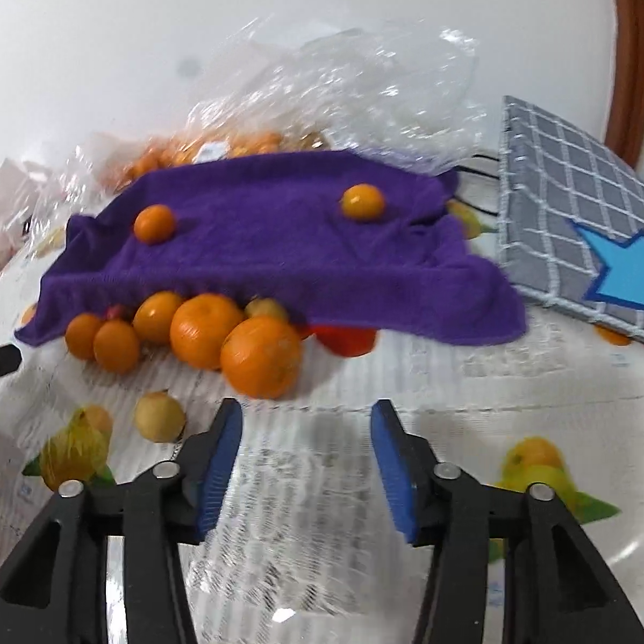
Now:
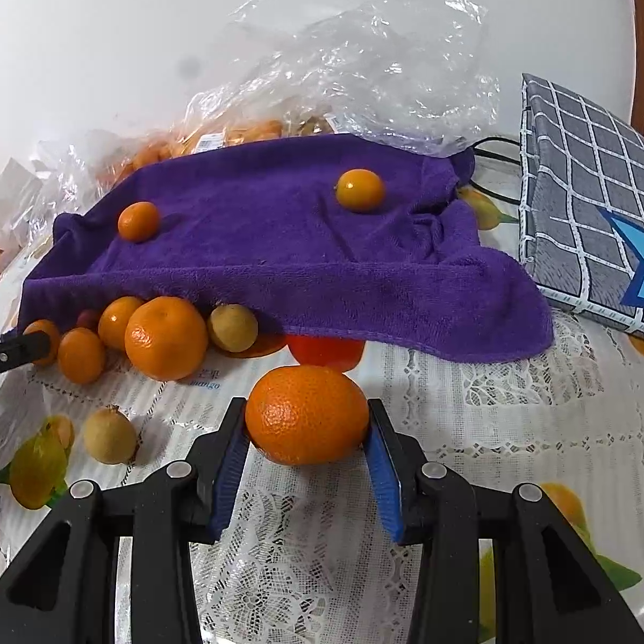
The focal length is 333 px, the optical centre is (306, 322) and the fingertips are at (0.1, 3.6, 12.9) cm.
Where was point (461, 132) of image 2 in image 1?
[450, 152]
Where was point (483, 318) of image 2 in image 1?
[471, 311]
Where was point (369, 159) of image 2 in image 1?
[369, 175]
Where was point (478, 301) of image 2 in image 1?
[468, 297]
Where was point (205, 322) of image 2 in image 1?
[243, 315]
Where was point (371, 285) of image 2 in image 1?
[379, 284]
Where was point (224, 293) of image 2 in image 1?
[258, 290]
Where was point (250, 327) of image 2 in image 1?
[282, 319]
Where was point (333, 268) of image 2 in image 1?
[346, 270]
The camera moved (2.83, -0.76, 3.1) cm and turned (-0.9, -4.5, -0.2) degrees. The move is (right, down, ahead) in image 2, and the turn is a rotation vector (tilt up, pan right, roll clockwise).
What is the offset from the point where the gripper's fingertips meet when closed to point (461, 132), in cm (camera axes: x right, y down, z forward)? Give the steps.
Match in image 1: (450, 152)
Lens distortion: too large to triangulate
Estimated depth ≈ 21.9 cm
Right of the camera ≈ 12.7 cm
Down from the camera ≈ -15.7 cm
From the fingertips = (right, down, depth) − fingertips = (12.7, -15.7, 21.9) − (0.1, 3.6, 12.9) = (12.6, -19.3, 9.0) cm
Between the fingers? no
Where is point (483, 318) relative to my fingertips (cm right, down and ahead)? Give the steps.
Match in image 1: (471, 311)
Lens distortion: too large to triangulate
Estimated depth ≈ 12.7 cm
Right of the camera ≈ 7.5 cm
Down from the camera ≈ -0.2 cm
From the fingertips = (right, down, depth) − fingertips = (7.5, -0.2, 12.7) − (0.1, 3.6, 12.9) = (7.4, -3.8, -0.2) cm
Between the fingers? no
